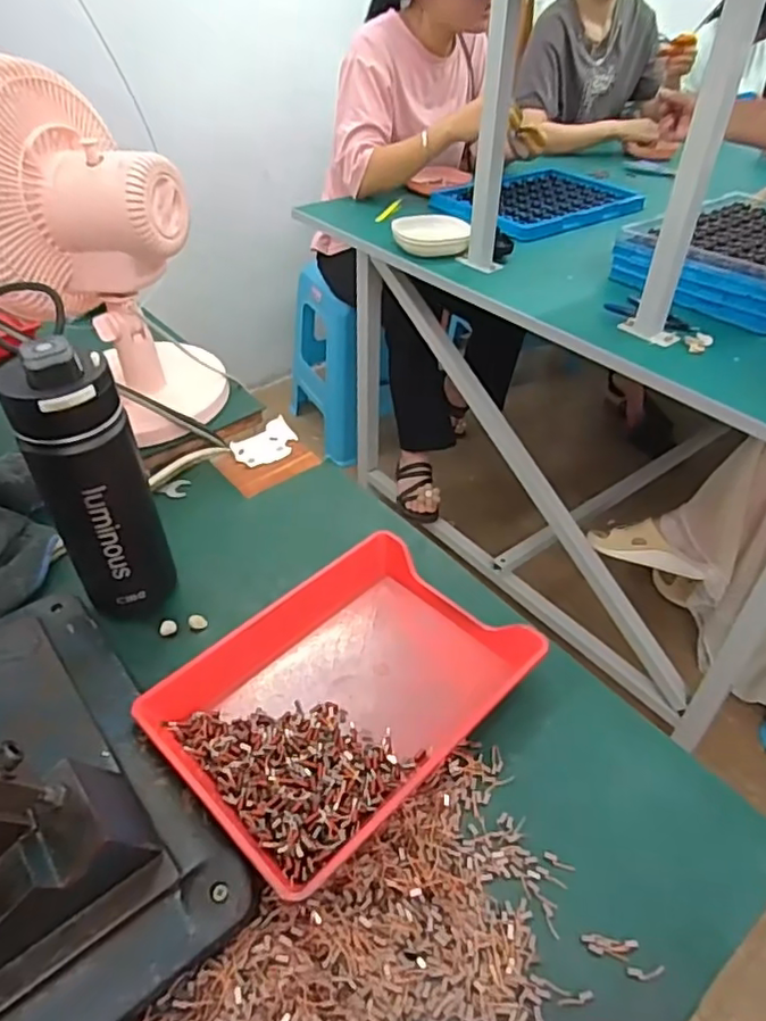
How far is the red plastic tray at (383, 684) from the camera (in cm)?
47.4
